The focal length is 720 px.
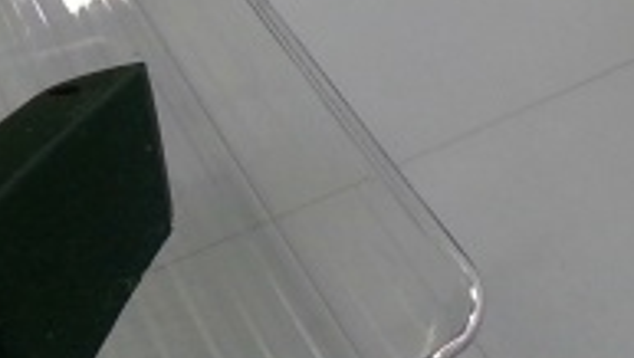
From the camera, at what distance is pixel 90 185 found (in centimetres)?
8.2

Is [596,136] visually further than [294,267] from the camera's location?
Yes

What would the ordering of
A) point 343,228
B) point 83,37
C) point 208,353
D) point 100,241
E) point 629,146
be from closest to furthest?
point 100,241
point 208,353
point 343,228
point 629,146
point 83,37

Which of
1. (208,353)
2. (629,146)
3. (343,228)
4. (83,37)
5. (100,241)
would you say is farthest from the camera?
(83,37)

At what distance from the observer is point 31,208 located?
73 mm

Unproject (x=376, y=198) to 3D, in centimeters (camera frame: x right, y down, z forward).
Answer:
(1.8, 0.6, 20.9)

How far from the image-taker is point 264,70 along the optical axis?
0.243m

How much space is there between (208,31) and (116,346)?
0.116 m

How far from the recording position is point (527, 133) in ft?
0.745

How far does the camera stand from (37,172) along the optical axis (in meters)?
0.074

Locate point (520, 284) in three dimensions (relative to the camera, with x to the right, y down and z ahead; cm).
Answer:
(5.6, 2.9, 19.2)

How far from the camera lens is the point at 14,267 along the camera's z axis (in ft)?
0.231

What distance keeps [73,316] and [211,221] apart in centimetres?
12.4

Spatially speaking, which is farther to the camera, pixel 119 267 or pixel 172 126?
pixel 172 126

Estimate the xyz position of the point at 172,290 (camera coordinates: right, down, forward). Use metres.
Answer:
(-0.035, 0.028, 0.190)

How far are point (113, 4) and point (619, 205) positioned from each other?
0.183 m

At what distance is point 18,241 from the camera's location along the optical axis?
0.071 meters

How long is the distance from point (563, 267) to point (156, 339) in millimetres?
109

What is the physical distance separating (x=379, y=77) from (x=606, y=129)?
0.259 ft

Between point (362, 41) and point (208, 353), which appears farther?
point (362, 41)

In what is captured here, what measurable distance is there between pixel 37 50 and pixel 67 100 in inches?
6.79

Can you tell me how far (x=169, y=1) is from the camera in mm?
263

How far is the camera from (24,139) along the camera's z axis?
78mm
